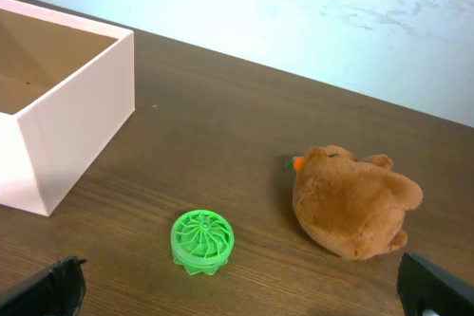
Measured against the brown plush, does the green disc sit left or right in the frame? Left.
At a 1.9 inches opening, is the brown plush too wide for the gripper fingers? Yes.
